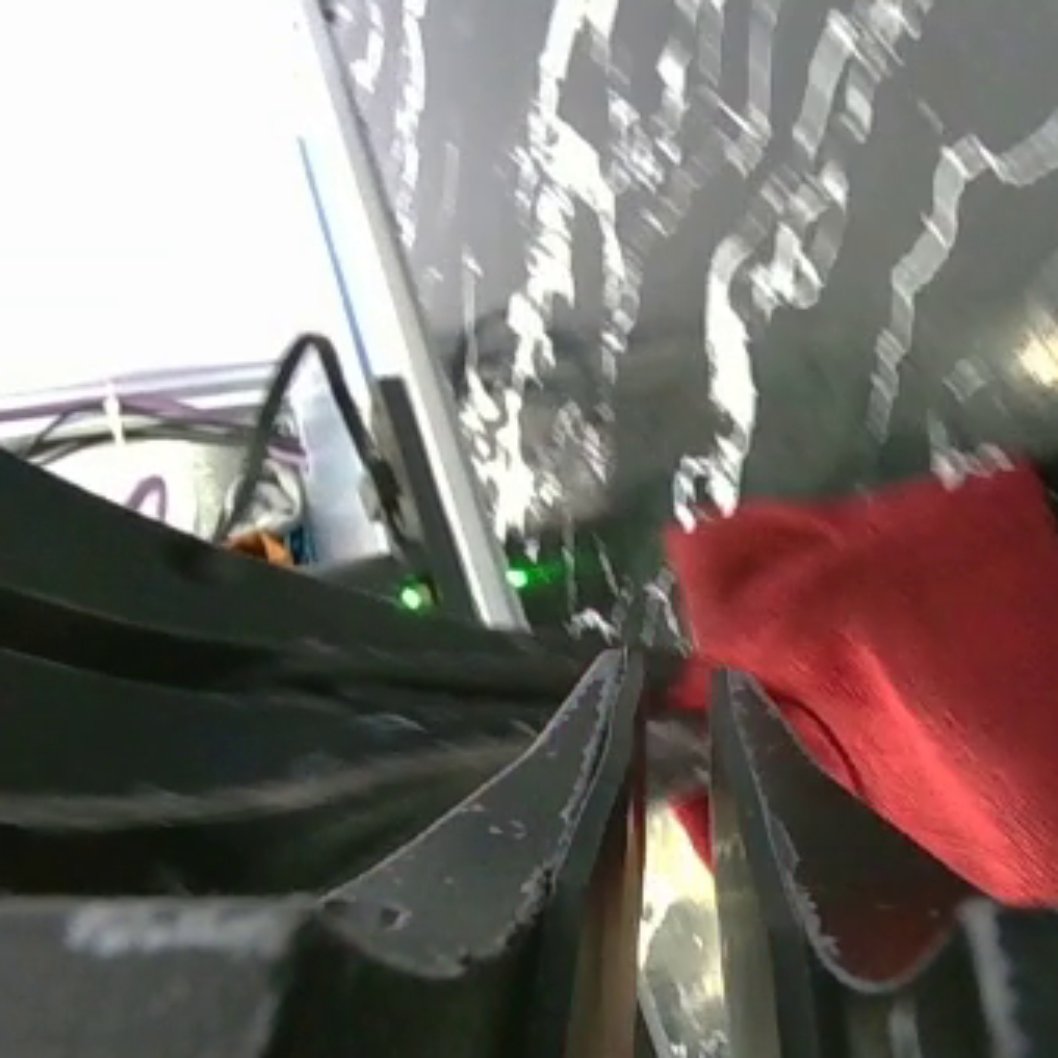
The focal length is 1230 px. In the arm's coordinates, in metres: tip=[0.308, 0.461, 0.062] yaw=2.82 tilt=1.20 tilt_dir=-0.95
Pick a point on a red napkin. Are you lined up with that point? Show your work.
Red napkin: at (906, 619)
Going straight down, the gripper lands at: (869, 640)
Error right in the picture ≈ 0.004 m
Error up in the picture ≈ 0.003 m
Picture right, in the arm's axes = (cos(yaw), sin(yaw)) = (cos(2.82), sin(2.82)) = (-0.949, 0.316)
Picture up, in the arm's axes = (-sin(yaw), cos(yaw)) = (-0.316, -0.949)
Move = error right × picture right + error up × picture up = 0.004 × (-0.949, 0.316) + 0.003 × (-0.316, -0.949) = (-0.005, -0.002) m
New position = tip + move = (0.308, 0.461) + (-0.005, -0.002) = (0.303, 0.459) m
Distance to move = √((-0.005)² + (-0.002)²) = 0.005 m
Lined up (within 0.02 m)? 0.005 < 0.02, so yes
